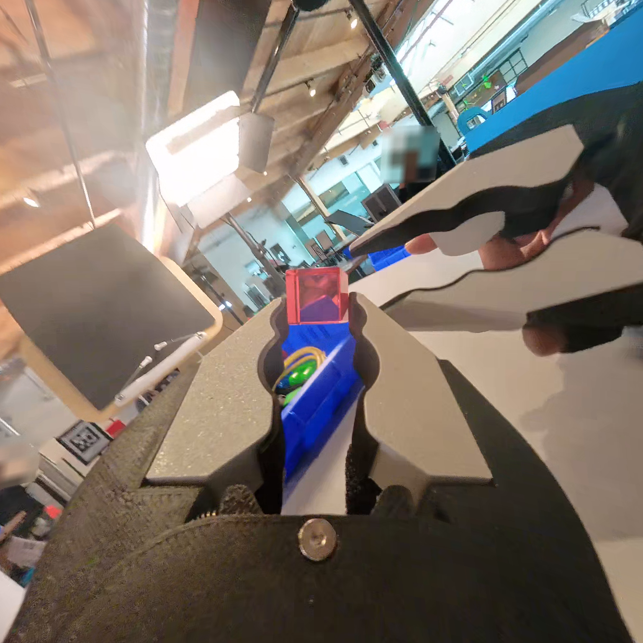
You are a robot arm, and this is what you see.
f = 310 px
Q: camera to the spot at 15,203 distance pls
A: about 3488 mm
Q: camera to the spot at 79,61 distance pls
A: about 2642 mm
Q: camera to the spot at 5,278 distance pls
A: about 666 mm
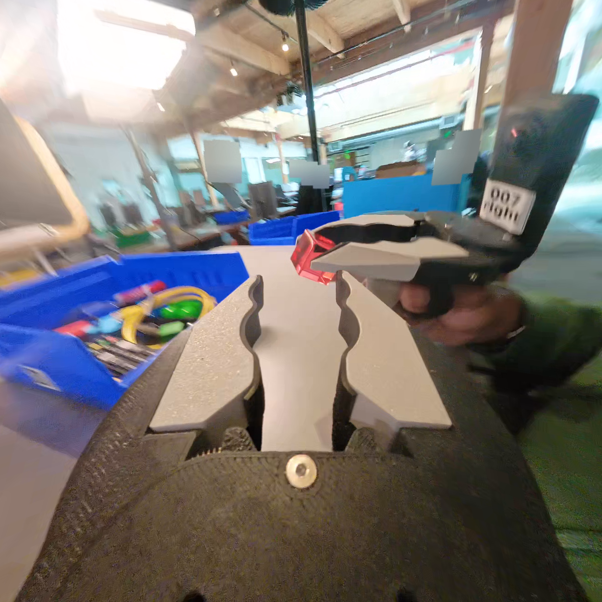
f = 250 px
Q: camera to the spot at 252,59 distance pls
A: about 4497 mm
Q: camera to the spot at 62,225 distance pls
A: about 493 mm
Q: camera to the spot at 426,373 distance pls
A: about 75 mm
